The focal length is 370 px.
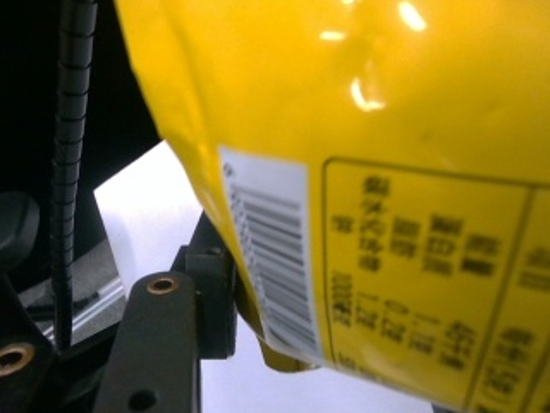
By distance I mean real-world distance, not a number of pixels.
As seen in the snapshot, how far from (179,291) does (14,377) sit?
0.101ft

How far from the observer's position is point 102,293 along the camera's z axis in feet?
4.16

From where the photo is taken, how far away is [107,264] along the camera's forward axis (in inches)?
53.01

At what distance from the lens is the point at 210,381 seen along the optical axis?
218 mm

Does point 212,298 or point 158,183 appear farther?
point 158,183

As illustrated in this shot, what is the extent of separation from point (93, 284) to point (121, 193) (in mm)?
1085

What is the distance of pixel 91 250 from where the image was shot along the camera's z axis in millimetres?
1392

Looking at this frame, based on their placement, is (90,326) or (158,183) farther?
(90,326)

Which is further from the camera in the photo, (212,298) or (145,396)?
(212,298)

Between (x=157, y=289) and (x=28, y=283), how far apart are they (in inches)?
57.03

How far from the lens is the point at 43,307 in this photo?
1222mm

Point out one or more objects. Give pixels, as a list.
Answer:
- pouch (418, 172)

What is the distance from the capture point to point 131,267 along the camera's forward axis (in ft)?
1.01

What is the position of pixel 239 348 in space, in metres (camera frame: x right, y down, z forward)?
(-0.021, 0.086, 0.225)

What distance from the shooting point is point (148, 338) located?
0.215 ft

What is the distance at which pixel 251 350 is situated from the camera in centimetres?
22.2

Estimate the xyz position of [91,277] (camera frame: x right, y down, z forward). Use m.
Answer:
(-0.661, 0.258, 1.329)

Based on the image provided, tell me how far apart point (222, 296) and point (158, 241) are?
0.24 m
